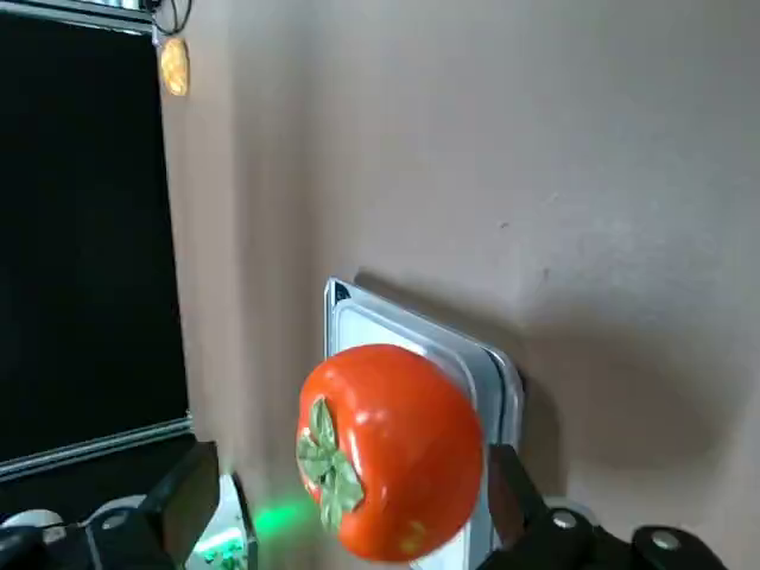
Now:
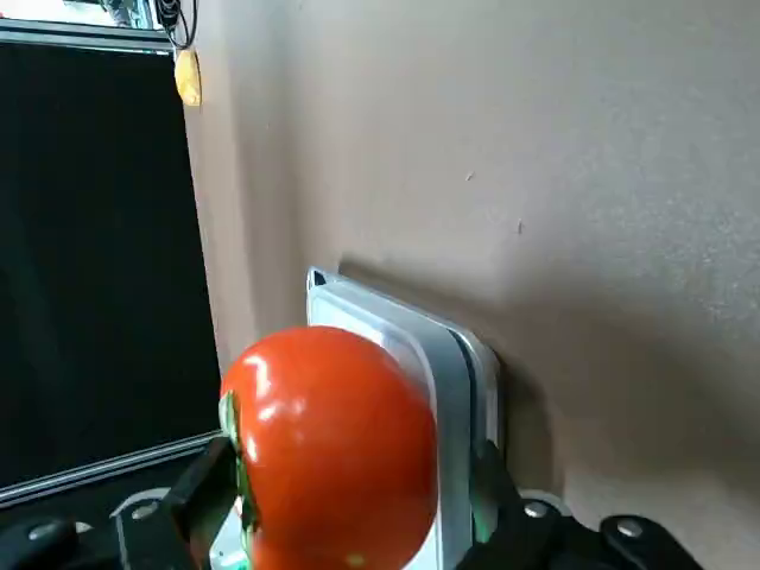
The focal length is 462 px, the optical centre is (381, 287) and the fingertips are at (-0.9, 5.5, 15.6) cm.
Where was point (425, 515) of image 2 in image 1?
[469, 505]
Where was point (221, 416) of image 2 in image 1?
[311, 417]
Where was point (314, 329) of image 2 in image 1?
[381, 347]
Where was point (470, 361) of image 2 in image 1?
[502, 377]
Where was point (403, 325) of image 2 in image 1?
[447, 345]
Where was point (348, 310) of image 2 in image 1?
[388, 326]
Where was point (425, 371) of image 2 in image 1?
[470, 384]
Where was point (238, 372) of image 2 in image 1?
[323, 382]
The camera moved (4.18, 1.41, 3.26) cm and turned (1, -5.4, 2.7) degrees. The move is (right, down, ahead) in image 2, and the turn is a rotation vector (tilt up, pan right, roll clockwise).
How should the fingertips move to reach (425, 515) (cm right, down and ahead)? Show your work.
In image 1: (469, 505)
Lens distortion: small
With the camera's turn undone = (469, 505) rotated by (-1, 5.4, -2.7) degrees = (527, 515)
Disparity in x = 527 - 425 = 102 px
Pixels from centre = 527 - 381 = 146 px
Depth = (focal length * move right - pixels from centre * move ahead) / disparity = (462 * 4.18 - 146 * 3.26) / 102 = (1931.16 - 475.96) / 102 = 1455.2 / 102 = 14.3 cm
Right of the camera = (x - centre x) * depth / focal length = (425 - 381) * 14.3 / 462 = 1.4 cm
Down from the camera = (y - centre y) * depth / focal length = (515 - 287) * 14.3 / 462 = 7.1 cm
Offset = (right, down, depth) - fingertips = (1.4, 7.1, 14.3) - (-0.9, 5.5, 15.6) = (2.3, 1.6, -1.3) cm
Between the fingers? maybe
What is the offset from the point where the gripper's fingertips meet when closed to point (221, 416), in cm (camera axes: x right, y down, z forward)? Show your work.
In image 1: (311, 417)
Lens distortion: small
With the camera's turn undone = (311, 417) rotated by (-1, 5.4, -2.7) degrees = (361, 427)
Disparity in x = 361 - 221 = 140 px
Pixels from centre = 361 - 381 = -20 px
Depth = (focal length * move right - pixels from centre * move ahead) / disparity = (462 * 4.18 - (-20) * 3.26) / 140 = (1931.16 - (-65.2)) / 140 = 1996.36 / 140 = 14.3 cm
Right of the camera = (x - centre x) * depth / focal length = (221 - 381) * 14.3 / 462 = -5.0 cm
Down from the camera = (y - centre y) * depth / focal length = (416 - 287) * 14.3 / 462 = 4.0 cm
Offset = (right, down, depth) - fingertips = (-5.0, 4.0, 14.3) - (-0.9, 5.5, 15.6) = (-4.1, -1.5, -1.3) cm
Between the fingers? maybe
